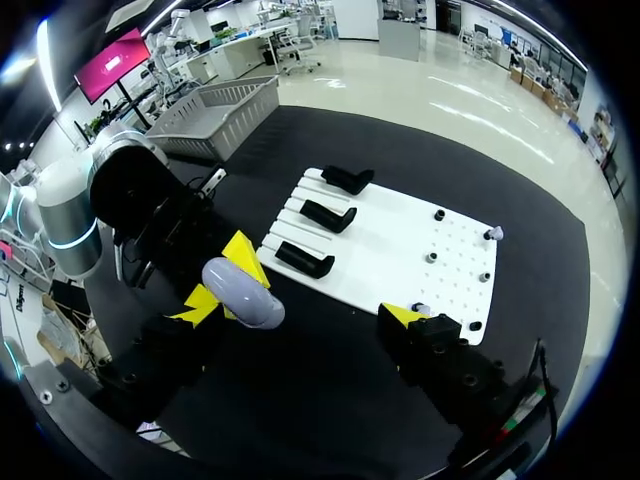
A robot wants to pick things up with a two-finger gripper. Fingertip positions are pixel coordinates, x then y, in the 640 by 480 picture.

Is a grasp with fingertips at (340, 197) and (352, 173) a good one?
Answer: Yes

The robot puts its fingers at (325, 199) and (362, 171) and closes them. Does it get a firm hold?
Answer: Yes

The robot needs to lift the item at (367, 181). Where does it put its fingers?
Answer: [[317, 178], [378, 191]]

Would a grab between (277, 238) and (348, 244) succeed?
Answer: No

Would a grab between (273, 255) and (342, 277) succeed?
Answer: Yes

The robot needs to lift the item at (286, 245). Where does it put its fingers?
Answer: [[269, 259], [347, 268]]

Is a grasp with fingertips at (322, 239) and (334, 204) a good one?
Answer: Yes

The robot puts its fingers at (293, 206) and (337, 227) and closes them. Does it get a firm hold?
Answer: No

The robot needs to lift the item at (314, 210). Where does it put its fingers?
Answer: [[320, 235], [335, 207]]

